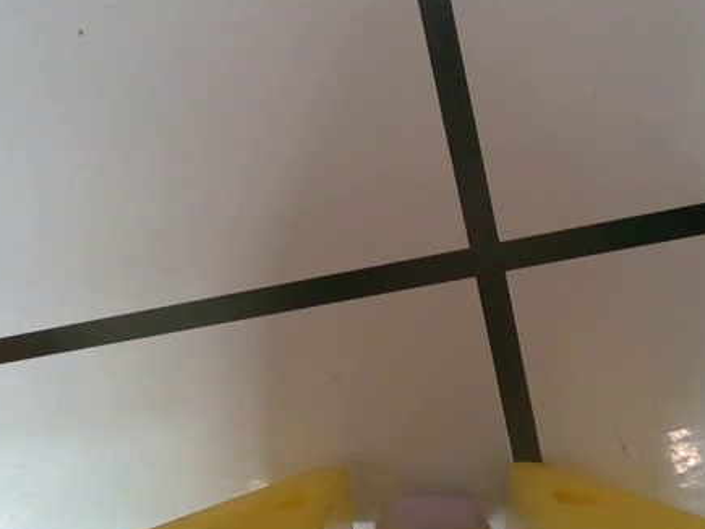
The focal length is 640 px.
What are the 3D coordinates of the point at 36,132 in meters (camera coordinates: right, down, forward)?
(-0.044, -0.018, 0.093)

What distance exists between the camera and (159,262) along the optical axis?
0.306 ft

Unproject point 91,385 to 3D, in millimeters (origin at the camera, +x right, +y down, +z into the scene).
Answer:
(-39, 18, 101)

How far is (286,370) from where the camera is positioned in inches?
3.67

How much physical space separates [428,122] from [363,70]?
0.01 meters

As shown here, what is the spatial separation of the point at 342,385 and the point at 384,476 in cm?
1.5

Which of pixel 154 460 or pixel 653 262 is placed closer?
pixel 653 262

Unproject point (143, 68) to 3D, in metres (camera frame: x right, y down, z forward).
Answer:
(-0.027, -0.026, 0.087)

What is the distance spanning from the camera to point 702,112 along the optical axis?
7.3 centimetres

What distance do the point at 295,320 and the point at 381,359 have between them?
1.3cm

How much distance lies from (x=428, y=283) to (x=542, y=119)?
2.6 cm

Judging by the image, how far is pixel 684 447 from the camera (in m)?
0.08

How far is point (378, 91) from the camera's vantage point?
0.08 meters

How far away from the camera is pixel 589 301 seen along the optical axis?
0.08 m

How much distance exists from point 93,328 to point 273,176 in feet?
0.12

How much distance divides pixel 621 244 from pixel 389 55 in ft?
0.12

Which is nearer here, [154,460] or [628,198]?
[628,198]

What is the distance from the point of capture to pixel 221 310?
93 mm

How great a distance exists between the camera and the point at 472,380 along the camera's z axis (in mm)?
88

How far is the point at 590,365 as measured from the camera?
0.274ft
